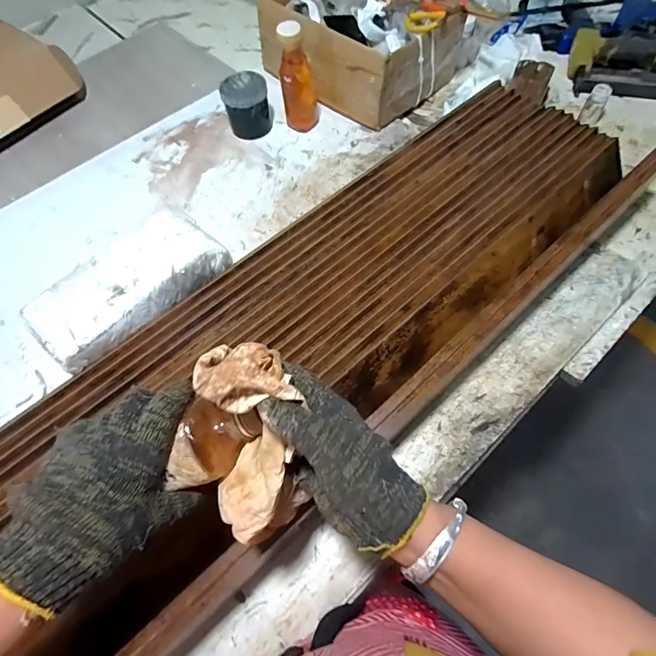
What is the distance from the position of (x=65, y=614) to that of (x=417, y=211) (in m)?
0.594

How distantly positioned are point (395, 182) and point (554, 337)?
1.016ft

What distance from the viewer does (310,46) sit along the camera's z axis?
730 mm

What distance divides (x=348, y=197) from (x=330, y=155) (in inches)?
7.90

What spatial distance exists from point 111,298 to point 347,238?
0.304 metres

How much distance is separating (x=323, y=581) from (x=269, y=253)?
39.8 centimetres

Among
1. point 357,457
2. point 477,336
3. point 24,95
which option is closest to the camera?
point 357,457

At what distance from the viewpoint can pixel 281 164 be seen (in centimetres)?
73.6

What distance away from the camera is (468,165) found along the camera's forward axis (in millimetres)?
601

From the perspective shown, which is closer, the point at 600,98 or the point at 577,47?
the point at 600,98

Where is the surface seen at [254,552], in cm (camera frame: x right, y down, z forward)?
(-6.8, 20.7, 36.3)

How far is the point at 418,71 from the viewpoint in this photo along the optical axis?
0.727 m

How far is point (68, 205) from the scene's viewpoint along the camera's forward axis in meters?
0.714

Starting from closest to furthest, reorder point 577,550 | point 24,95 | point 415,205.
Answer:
point 415,205
point 24,95
point 577,550

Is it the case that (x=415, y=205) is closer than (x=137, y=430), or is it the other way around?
(x=137, y=430)

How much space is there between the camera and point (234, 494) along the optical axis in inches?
11.56

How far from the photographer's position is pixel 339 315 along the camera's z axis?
1.617 ft

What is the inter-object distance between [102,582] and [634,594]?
1.307m

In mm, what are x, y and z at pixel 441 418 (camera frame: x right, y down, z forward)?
(141, 113, 493)

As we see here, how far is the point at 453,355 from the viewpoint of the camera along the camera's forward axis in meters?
0.440

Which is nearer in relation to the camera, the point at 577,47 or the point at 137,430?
the point at 137,430

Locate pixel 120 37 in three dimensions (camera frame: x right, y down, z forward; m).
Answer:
(-0.466, -0.652, 0.952)

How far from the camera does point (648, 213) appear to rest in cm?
64.9
